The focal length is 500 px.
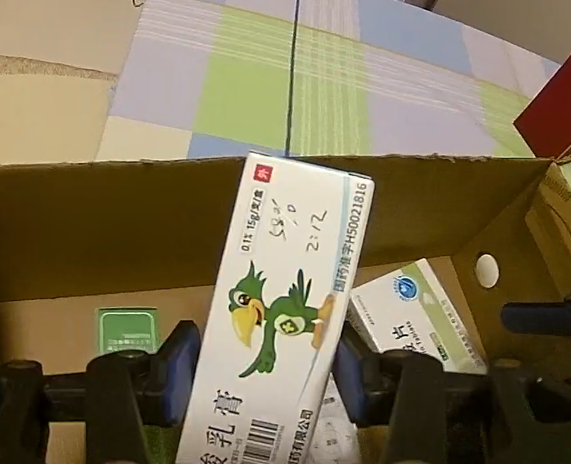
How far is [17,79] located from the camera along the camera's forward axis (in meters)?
0.665

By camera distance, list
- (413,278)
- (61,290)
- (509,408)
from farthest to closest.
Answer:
(413,278), (61,290), (509,408)

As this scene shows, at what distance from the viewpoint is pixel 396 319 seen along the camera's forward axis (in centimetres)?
30.7

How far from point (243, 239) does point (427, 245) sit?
23.8 cm

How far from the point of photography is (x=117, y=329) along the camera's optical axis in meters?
0.220

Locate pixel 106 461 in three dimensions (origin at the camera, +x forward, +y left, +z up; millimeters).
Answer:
(63, 25, -33)

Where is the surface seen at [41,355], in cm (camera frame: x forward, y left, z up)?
(25.2, 13.8, -7.1)

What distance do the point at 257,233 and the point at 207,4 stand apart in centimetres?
39.0

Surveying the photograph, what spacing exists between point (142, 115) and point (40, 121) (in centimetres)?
38.5

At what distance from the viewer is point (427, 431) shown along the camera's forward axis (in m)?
0.073

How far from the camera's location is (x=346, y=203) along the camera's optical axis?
0.434 ft

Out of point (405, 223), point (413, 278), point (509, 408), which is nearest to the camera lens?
point (509, 408)

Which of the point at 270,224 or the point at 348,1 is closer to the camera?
the point at 270,224

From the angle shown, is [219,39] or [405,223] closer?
[405,223]

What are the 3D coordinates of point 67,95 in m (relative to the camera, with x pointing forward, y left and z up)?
(0.668, 0.322, 0.201)

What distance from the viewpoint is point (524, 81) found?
0.566m

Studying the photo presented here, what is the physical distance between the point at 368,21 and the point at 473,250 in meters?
0.301

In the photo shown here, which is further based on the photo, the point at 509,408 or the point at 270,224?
the point at 270,224

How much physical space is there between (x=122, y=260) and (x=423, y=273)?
0.648ft

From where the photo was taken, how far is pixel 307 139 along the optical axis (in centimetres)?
39.5

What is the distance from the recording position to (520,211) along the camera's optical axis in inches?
11.98

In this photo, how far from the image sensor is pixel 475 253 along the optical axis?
0.353 m

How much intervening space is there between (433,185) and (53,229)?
0.195 metres
